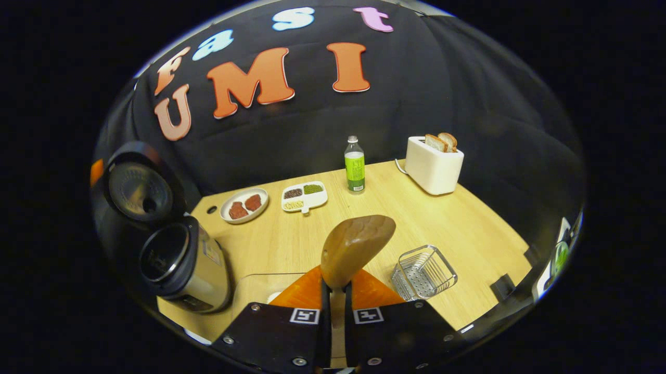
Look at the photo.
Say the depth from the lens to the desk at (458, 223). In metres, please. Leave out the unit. 0.357
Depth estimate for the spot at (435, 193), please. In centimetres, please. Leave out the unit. 46.8
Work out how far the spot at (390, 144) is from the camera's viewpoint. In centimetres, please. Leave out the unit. 73.9
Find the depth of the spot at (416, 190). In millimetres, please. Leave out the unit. 530
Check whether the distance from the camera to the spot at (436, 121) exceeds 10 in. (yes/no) yes
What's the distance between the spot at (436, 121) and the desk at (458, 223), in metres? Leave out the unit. 0.637
